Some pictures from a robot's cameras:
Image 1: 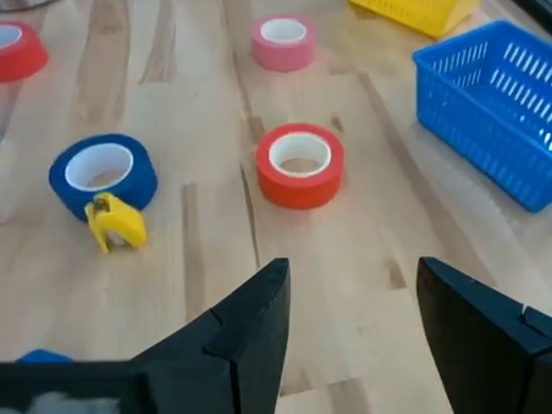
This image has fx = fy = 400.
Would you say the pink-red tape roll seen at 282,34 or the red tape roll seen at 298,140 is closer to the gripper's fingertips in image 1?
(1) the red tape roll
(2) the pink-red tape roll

1

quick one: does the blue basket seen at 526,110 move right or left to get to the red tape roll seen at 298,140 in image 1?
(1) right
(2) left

2

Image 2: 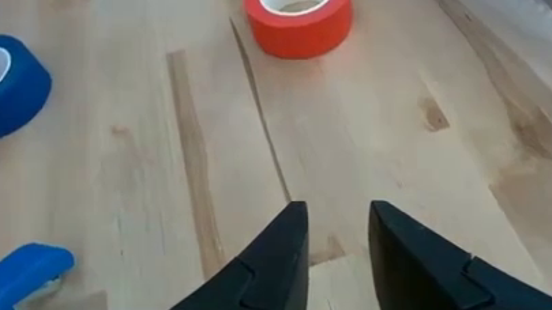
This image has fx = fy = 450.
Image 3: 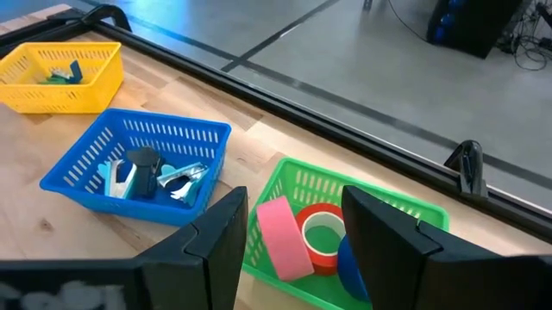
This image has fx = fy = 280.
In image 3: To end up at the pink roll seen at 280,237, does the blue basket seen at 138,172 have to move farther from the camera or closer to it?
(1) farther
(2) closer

2

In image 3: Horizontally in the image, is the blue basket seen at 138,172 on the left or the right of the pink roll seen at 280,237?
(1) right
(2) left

2

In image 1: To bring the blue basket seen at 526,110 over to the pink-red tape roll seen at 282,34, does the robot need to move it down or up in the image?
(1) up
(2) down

1

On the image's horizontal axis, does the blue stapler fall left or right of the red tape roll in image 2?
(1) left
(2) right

1

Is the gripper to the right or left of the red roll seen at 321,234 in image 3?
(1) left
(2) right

1

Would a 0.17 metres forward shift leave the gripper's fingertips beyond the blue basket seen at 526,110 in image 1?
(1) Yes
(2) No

2

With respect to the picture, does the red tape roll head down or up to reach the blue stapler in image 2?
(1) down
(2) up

1

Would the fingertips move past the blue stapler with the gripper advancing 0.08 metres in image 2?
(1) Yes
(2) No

1

